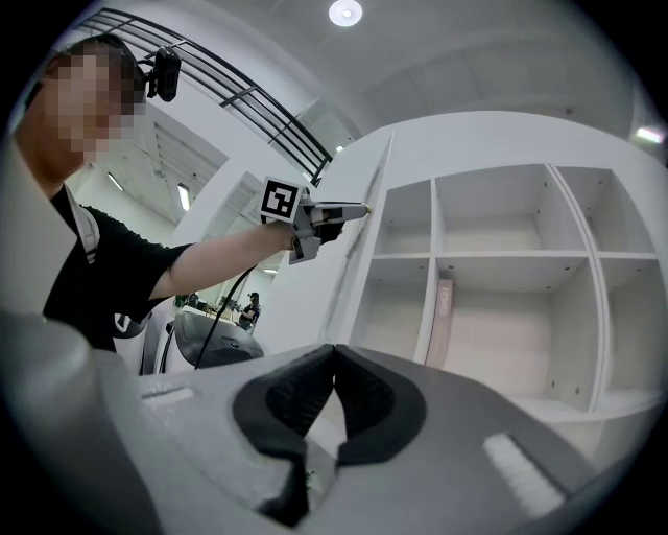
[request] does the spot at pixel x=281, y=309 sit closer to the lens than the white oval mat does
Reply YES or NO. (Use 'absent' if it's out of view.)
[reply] absent
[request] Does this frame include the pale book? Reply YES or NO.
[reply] YES
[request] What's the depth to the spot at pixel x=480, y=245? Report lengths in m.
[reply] about 0.472 meters
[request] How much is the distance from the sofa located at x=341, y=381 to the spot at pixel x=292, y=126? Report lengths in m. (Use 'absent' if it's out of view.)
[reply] absent
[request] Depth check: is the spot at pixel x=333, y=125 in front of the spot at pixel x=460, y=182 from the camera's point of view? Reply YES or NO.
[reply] NO
